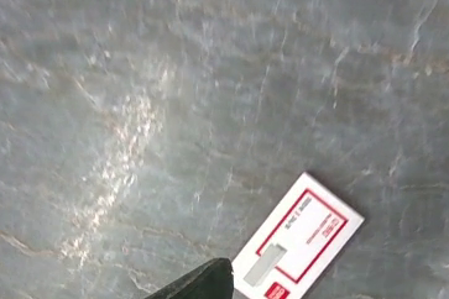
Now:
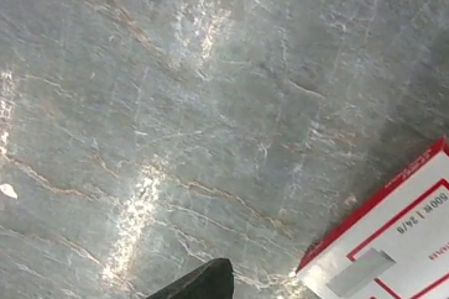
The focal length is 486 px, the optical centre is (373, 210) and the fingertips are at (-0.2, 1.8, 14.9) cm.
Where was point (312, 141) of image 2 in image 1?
[228, 186]
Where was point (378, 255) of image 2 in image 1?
[275, 247]
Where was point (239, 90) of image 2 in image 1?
[182, 160]
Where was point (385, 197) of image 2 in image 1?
[275, 207]
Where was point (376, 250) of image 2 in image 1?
[273, 244]
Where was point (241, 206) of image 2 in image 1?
[181, 240]
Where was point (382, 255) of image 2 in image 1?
[278, 247]
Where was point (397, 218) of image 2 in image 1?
[284, 218]
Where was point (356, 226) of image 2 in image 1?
[259, 231]
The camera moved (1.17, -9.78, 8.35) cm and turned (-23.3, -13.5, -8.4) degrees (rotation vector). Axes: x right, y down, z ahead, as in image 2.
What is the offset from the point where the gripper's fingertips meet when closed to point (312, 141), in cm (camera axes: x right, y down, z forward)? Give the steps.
Same point in image 1: (228, 186)
Lens distortion: small
With the camera's turn undone = (228, 186) rotated by (23.3, 13.5, 8.4) degrees = (359, -38)
Shift in y = -38 - 141 = -179 px
Pixels from centre = -38 - 210 = -248 px
Depth = (focal length × move down - pixels from centre × move ahead) / shift = (486 × (-9.78) - (-248) × 8.35) / (-179) = (-4753.08 - (-2070.8)) / (-179) = -2682.28 / (-179) = 15.0 cm
Right of the camera = (x - centre x) × depth / focal length = (312 - 373) × 15.0 / 486 = -1.9 cm
Down from the camera = (y - centre y) × depth / focal length = (141 - 210) × 15.0 / 486 = -2.1 cm
Offset = (right, down, depth) - fingertips = (-1.9, -2.1, 15.0) - (-0.2, 1.8, 14.9) = (-1.7, -3.9, 0.1) cm
Between the fingers? no
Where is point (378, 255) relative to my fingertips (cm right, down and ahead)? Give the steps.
Same point in image 1: (275, 247)
Lens distortion: small
With the camera's turn undone = (275, 247) rotated by (23.3, 13.5, 8.4) degrees = (400, 37)
Shift in y = 37 - 255 = -218 px
Pixels from centre = 37 - 210 = -173 px
Depth = (focal length × move down - pixels from centre × move ahead) / shift = (486 × (-9.78) - (-173) × 8.35) / (-218) = (-4753.08 - (-1444.55)) / (-218) = -3308.53 / (-218) = 15.2 cm
Right of the camera = (x - centre x) × depth / focal length = (378 - 373) × 15.2 / 486 = 0.2 cm
Down from the camera = (y - centre y) × depth / focal length = (255 - 210) × 15.2 / 486 = 1.4 cm
Offset = (right, down, depth) - fingertips = (0.2, 1.4, 15.2) - (-0.2, 1.8, 14.9) = (0.4, -0.4, 0.3) cm
Between the fingers? yes
